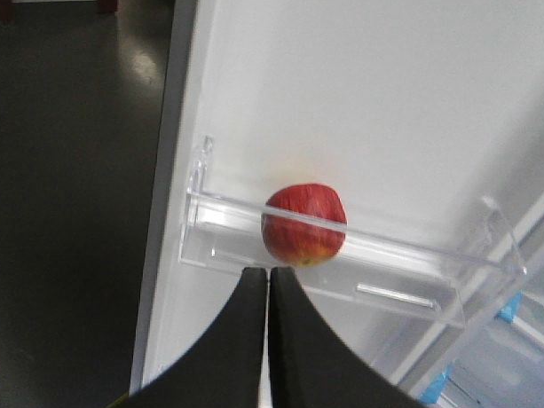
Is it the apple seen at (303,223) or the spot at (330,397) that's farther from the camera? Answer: It's the apple seen at (303,223).
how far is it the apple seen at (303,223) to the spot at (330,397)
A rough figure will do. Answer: Estimated: 31 centimeters.
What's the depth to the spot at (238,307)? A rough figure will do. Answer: It's roughly 10 centimeters from the lens.
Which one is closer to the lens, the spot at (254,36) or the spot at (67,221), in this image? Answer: The nearer one is the spot at (254,36).
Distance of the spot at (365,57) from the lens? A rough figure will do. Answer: I'd say 34 centimeters.
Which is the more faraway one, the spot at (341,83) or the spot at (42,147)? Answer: The spot at (42,147) is further.
